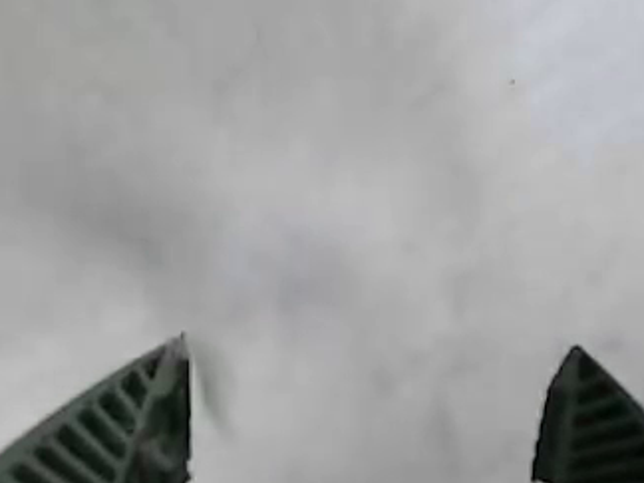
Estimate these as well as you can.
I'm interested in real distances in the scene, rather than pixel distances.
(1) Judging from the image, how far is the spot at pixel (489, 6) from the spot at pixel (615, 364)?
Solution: about 6 cm
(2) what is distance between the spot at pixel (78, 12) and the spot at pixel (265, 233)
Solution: about 4 cm
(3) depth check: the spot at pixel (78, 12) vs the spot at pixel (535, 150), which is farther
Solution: the spot at pixel (535, 150)
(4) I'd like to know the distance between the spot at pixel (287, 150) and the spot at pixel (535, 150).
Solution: about 4 cm
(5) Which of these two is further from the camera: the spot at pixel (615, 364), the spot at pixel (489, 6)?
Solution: the spot at pixel (615, 364)
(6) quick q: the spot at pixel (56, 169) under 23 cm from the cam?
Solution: yes
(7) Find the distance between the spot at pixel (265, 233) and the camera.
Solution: about 13 cm
